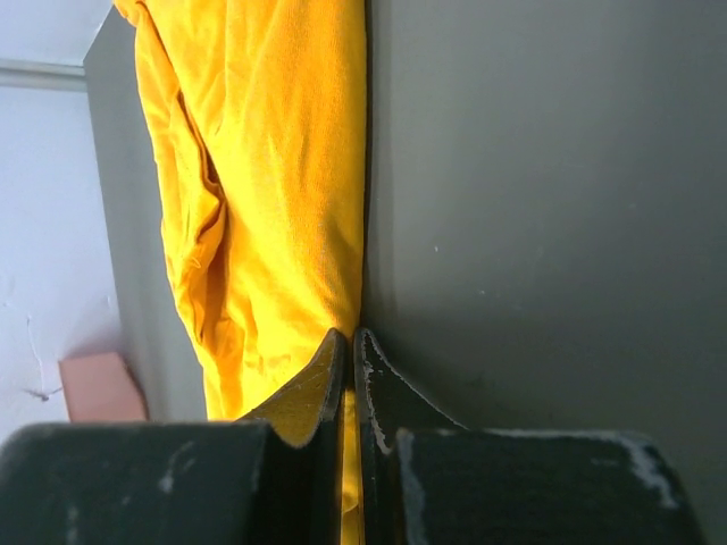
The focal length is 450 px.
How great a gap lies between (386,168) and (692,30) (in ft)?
0.245

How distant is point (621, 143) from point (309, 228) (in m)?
0.087

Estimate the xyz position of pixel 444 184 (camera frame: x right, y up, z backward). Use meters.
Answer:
(0.020, 0.023, -0.111)

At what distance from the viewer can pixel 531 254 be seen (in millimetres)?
94

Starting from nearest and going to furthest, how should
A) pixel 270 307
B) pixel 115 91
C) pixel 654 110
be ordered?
pixel 654 110 → pixel 270 307 → pixel 115 91

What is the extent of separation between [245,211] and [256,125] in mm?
33

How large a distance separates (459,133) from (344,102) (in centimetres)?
3.9

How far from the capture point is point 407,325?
0.131m

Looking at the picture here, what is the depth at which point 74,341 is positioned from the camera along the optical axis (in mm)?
698

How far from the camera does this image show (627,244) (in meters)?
0.079

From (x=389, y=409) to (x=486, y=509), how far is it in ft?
0.171

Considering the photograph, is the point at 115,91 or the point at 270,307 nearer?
the point at 270,307

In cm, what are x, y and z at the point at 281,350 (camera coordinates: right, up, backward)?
(-3.1, -2.8, -16.8)

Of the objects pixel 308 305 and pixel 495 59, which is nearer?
pixel 495 59

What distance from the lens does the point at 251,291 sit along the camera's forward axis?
0.598 feet

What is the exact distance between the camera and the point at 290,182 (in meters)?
0.138

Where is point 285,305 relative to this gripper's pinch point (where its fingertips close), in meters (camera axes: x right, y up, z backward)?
(-0.024, 0.009, -0.013)

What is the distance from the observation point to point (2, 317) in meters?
0.637

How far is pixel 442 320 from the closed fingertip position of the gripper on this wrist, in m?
0.040

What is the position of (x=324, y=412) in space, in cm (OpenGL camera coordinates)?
(-0.7, -2.4, -8.0)

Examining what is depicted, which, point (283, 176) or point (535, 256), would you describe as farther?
point (283, 176)

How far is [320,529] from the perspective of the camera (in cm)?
6.2

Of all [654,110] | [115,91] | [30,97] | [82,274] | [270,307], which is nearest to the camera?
[654,110]

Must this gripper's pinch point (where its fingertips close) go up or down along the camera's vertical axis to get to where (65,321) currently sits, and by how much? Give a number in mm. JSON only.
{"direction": "down", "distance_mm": 51}

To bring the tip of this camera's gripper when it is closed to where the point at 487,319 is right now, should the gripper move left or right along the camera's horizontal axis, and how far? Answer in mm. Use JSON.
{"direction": "right", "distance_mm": 34}

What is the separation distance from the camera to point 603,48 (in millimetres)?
77

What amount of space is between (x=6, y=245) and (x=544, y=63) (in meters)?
0.762
